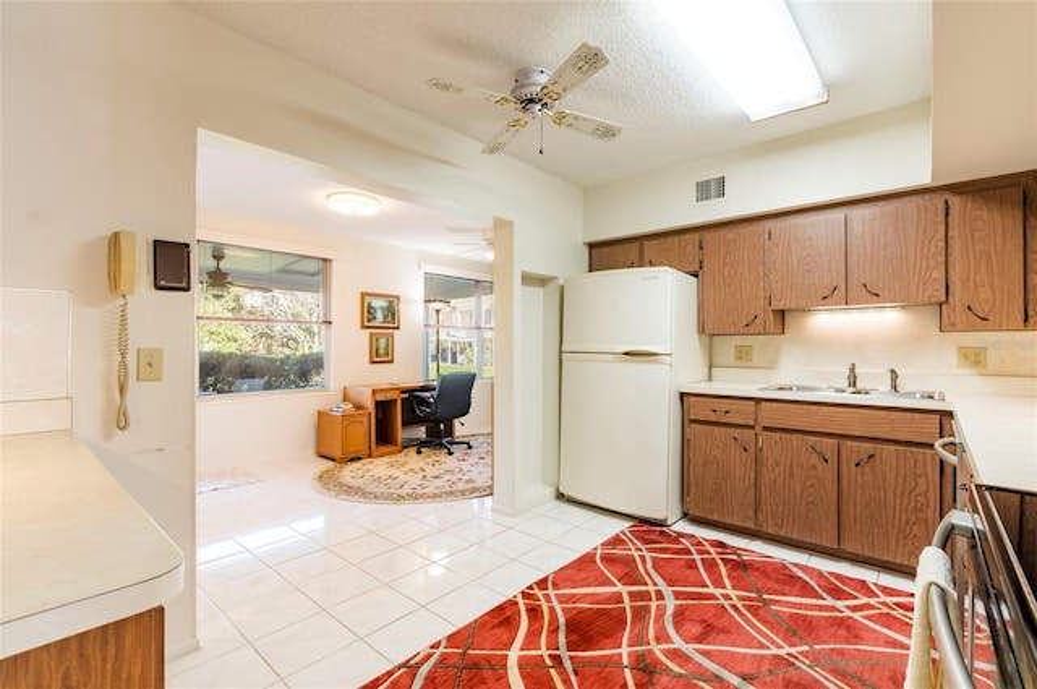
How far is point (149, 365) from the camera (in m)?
1.84
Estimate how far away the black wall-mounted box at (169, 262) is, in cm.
187.1
